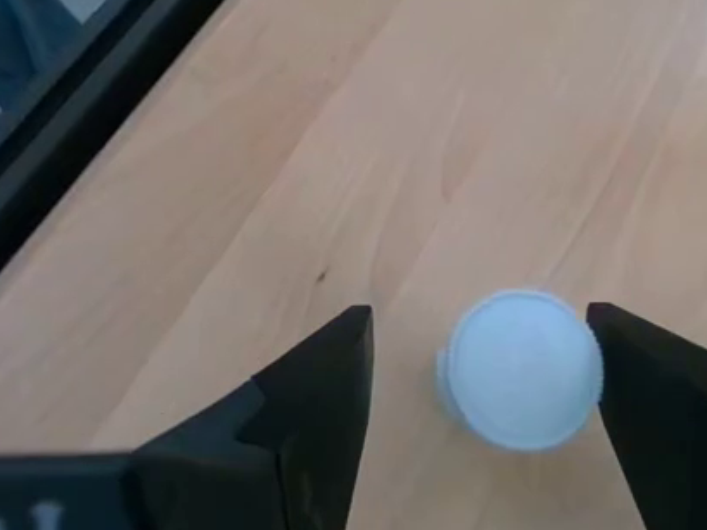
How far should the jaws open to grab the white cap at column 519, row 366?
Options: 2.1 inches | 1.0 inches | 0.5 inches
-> 1.0 inches
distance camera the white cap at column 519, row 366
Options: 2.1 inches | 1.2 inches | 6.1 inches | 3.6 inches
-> 3.6 inches
